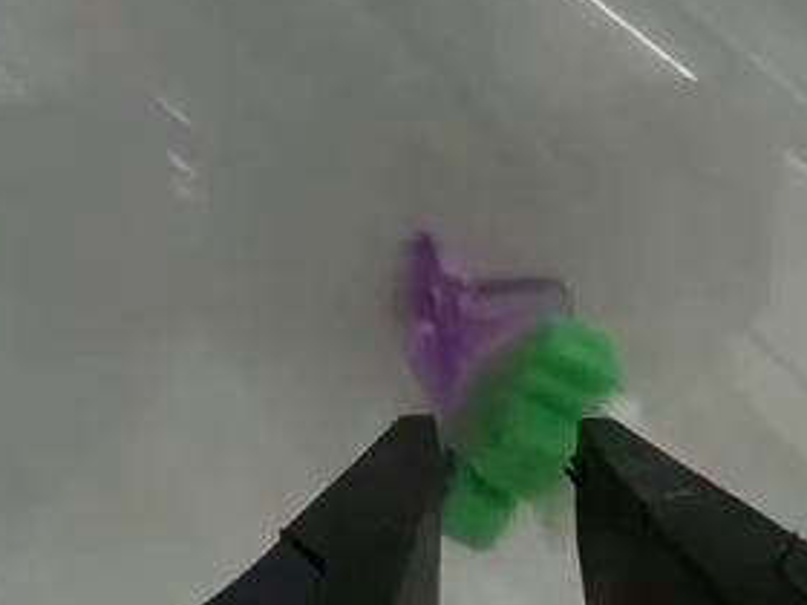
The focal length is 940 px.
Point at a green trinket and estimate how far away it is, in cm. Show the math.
Position in the image: (514, 439)
Edge pixels: (451, 535), (582, 324)
Span in the image = sqrt((582 - 451)^2 + (535 - 324)^2) = 248 px
Physical span: about 3.3 cm
Depth = focal length * physical span / span in the image = 940 * 3.3 / 248 = 12.5 cm
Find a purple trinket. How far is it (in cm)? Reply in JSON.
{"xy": [445, 303], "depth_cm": 12.5}
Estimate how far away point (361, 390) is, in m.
0.128
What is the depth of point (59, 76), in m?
0.113
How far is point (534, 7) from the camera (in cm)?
11.4
